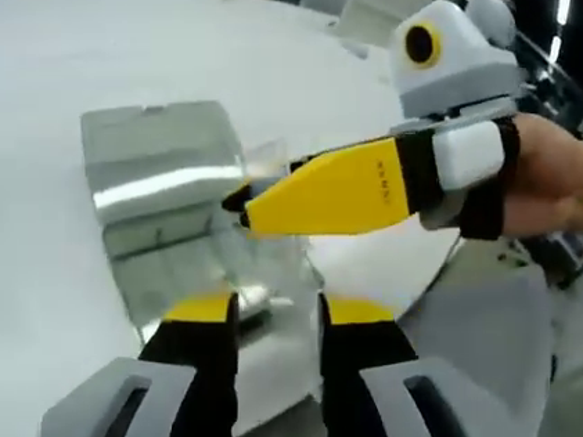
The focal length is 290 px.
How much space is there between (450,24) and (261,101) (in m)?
0.408

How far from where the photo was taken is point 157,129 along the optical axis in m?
0.272

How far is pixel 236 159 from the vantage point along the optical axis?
1.013ft

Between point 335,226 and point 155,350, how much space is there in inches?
2.51

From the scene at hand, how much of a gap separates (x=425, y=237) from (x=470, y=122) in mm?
387

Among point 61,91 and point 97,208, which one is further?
point 61,91

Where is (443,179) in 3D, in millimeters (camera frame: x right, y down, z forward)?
(53, -12, 91)

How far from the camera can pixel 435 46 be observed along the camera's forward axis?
0.129 metres

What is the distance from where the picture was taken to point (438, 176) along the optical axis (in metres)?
0.093

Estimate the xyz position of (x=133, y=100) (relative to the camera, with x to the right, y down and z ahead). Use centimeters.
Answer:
(-23.1, -16.6, 35.9)

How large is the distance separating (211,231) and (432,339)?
0.918ft

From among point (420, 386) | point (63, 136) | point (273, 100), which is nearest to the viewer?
point (420, 386)

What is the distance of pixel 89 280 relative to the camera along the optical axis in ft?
0.702

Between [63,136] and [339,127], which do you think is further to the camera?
[339,127]

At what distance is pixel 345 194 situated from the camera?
3.27 inches

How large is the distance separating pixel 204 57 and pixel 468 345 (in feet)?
2.105

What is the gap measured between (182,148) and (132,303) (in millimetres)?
163

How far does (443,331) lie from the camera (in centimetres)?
29.5

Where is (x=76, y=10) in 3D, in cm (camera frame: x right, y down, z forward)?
(-54.8, -50.3, 45.1)

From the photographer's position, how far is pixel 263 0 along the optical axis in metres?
1.015

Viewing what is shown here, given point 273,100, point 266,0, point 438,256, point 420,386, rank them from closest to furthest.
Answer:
point 420,386 < point 438,256 < point 273,100 < point 266,0

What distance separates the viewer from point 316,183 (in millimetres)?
81

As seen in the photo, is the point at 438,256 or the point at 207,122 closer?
the point at 207,122
